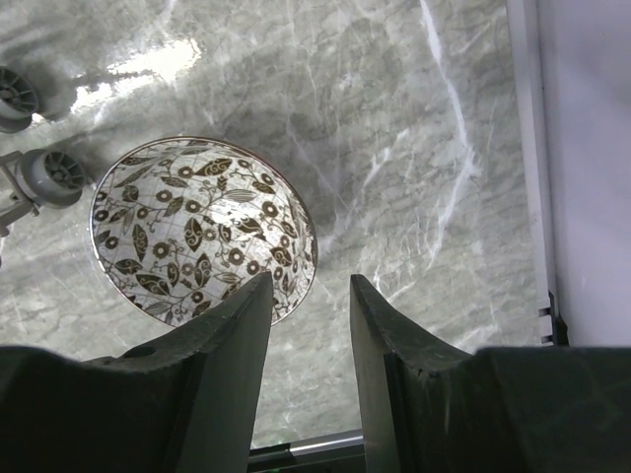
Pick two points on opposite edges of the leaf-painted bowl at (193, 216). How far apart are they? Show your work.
Actual size ≈ 11.5 cm
Opposite edges: (91, 234), (313, 227)
Size in pixels = √((313 − 91)² + (234 − 227)²) = 222 px
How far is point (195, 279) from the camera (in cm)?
24.6
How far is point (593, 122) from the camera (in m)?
0.21
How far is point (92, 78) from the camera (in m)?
0.22
